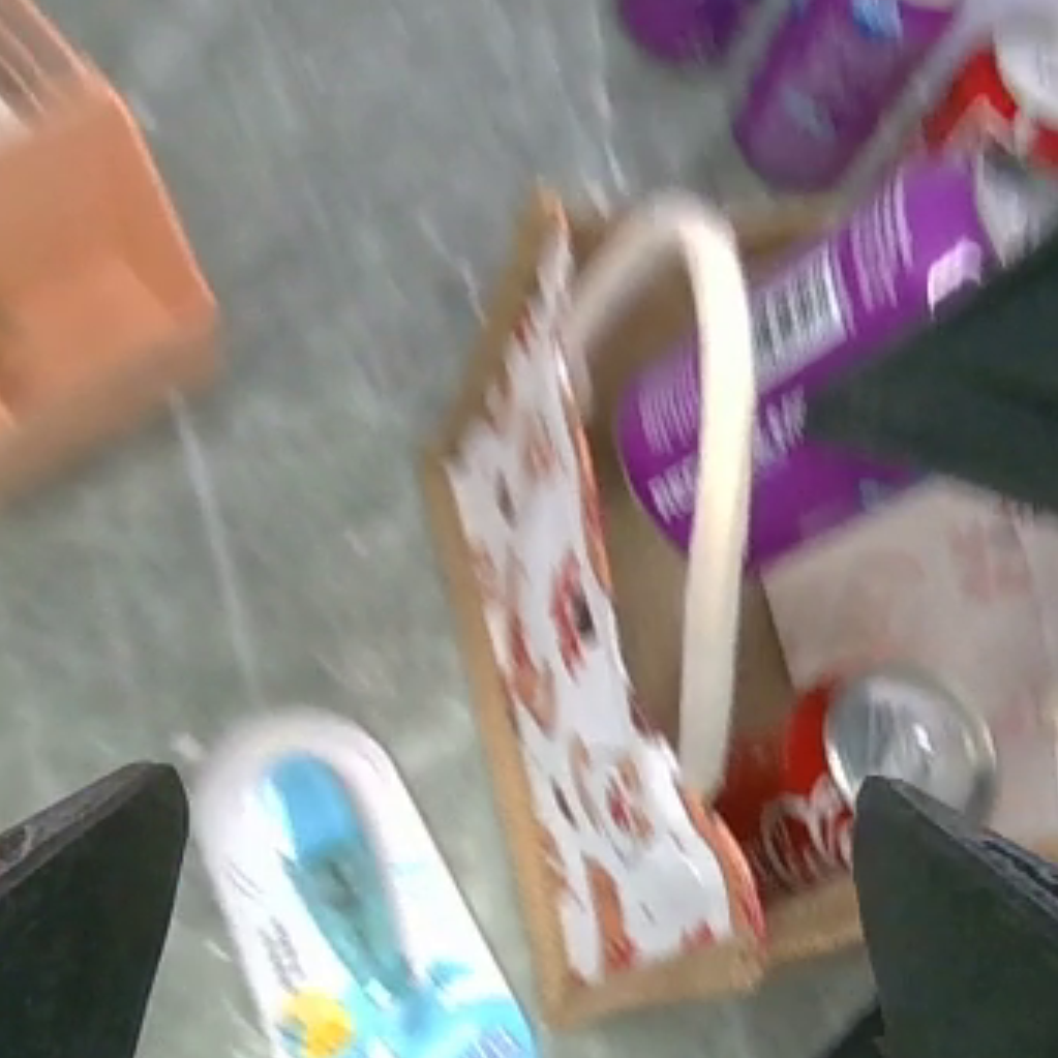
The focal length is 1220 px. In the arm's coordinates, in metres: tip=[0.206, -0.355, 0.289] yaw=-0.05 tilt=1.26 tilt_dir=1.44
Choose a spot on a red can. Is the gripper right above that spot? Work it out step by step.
Red can: pixel (898, 746)
Spot straight below the gripper: (328, 1006)
Offset right in the picture ≈ 0.146 m
Offset up in the picture ≈ 0.066 m
Picture right, in the arm's axes = (cos(yaw), sin(yaw)) = (cos(-0.05), sin(-0.05)) = (0.999, -0.050)
Picture up, in the arm's axes = (-sin(yaw), cos(yaw)) = (0.050, 0.999)
Move = offset right * picture right + offset up * picture up = 0.146 * (0.999, -0.050) + 0.066 * (0.050, 0.999) = (0.149, 0.059) m
New position = tip + move = (0.206, -0.355) + (0.149, 0.059) = (0.355, -0.296) m
Distance to move = sqrt(0.149^2 + 0.059^2) = 0.160 m
Lined up (within 0.02 m)? 0.160 >= 0.02, so no
